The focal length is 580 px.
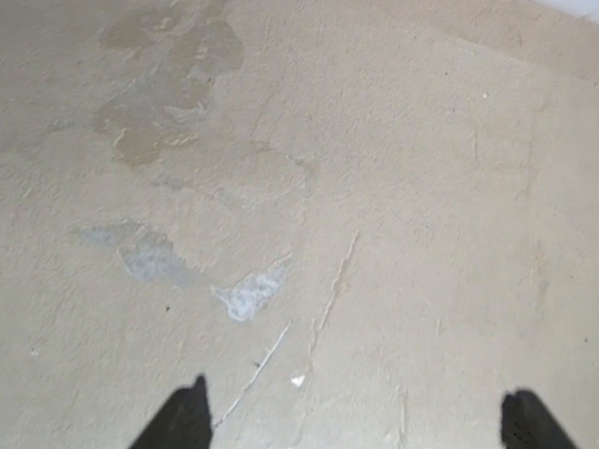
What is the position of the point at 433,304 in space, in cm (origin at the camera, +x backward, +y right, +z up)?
(-23.3, 5.3, -2.8)

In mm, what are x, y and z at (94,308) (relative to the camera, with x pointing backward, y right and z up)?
(-206, -65, -23)

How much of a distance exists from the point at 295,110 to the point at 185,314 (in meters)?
0.077

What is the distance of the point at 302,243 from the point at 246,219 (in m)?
0.022

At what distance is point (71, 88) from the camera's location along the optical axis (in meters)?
0.199

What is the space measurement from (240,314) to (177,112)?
0.070 metres

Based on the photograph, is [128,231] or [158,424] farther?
[128,231]

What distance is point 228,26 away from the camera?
0.683 ft

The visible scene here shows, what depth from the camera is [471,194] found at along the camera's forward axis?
0.234 meters

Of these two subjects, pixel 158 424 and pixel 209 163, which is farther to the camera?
pixel 209 163

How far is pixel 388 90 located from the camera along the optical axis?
0.224 metres

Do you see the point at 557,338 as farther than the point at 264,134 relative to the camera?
Yes

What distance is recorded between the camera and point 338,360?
0.741 feet

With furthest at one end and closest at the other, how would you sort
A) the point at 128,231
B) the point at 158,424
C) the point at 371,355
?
the point at 371,355 > the point at 128,231 > the point at 158,424

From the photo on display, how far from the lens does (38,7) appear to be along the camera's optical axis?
194 mm

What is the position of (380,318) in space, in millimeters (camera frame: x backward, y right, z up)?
(-229, 32, -31)

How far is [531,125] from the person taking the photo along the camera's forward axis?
0.783 feet

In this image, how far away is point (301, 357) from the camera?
0.223m

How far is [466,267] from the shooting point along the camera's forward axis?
0.235 m

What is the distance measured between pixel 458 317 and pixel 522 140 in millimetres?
74

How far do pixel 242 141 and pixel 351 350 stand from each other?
0.083 metres

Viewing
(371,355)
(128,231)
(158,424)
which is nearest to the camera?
(158,424)

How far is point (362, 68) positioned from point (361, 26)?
0.016 m
